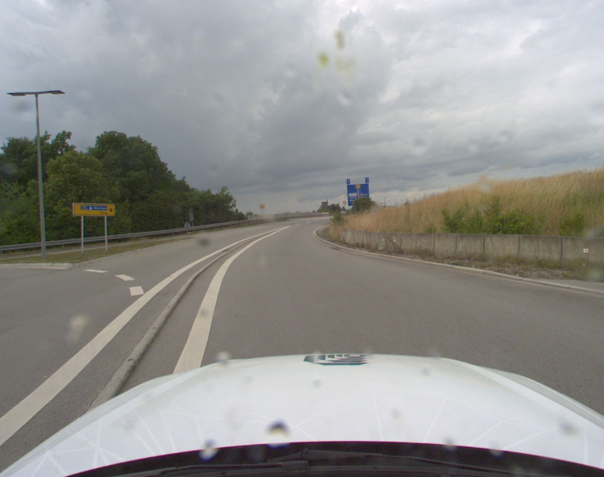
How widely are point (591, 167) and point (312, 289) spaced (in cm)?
1503

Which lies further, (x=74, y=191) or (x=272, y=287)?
(x=74, y=191)

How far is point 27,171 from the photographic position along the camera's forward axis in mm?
42683

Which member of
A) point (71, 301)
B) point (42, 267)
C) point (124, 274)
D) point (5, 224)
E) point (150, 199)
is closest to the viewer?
point (71, 301)

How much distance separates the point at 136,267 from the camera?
14591mm

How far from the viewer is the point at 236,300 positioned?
7.31 meters

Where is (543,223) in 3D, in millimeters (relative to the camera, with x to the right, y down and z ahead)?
(7568, -472, 11399)

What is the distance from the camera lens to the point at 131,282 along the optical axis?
403 inches

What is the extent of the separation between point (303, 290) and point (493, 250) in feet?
19.0

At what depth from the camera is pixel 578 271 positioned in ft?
24.6

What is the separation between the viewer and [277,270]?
36.8 feet

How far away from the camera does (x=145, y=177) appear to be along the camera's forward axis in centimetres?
5071

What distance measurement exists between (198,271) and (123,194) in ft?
128

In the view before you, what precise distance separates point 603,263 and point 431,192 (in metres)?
16.3

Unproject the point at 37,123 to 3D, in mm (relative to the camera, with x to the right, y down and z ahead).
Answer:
(-12616, -5524, 19002)

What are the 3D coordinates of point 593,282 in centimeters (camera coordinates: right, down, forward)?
(551, 81, 689)

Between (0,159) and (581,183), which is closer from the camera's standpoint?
(581,183)

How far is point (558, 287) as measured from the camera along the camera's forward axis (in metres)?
6.77

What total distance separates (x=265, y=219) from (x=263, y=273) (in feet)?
174

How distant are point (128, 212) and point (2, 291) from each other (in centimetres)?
3121

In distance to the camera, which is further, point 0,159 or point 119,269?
point 0,159

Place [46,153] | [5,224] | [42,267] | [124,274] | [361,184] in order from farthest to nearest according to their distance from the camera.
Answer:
[361,184], [46,153], [5,224], [42,267], [124,274]

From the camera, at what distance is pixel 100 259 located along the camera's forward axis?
1755 cm
